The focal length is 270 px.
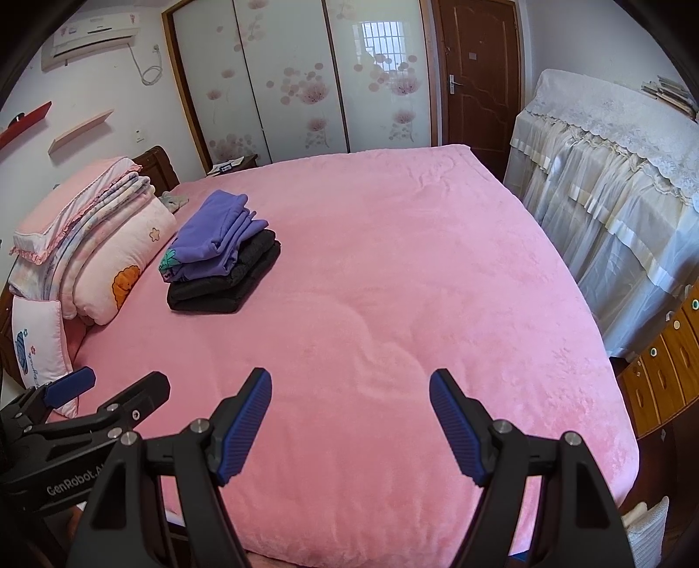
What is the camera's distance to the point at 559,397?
35.8 cm

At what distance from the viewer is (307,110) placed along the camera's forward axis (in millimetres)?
1742

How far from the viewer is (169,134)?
150.8cm

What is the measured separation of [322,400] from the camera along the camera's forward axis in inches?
17.48

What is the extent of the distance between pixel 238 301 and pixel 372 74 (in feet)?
6.455

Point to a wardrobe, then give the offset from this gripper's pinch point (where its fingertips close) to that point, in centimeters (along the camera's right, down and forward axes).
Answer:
(297, 78), offset (-42.4, -175.9, 139.1)

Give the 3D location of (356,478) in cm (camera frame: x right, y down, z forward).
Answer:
(0.7, 27.3, 34.2)

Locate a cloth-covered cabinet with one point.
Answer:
(611, 187)

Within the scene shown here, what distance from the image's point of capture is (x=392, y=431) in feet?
1.273

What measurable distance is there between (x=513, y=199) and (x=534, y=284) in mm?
455

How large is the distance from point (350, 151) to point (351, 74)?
0.695 meters

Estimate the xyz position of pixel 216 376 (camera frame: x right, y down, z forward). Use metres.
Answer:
(-0.288, 0.165, 0.504)

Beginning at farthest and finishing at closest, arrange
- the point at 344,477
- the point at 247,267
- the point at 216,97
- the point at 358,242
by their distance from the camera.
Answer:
1. the point at 216,97
2. the point at 358,242
3. the point at 247,267
4. the point at 344,477

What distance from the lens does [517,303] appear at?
1.689 feet

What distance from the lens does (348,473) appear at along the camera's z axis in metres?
0.349

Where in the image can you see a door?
(476,74)

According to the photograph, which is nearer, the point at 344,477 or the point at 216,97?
the point at 344,477

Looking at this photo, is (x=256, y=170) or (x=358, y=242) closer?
(x=358, y=242)

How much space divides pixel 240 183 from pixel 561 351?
1.601m

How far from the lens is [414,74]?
1.452m
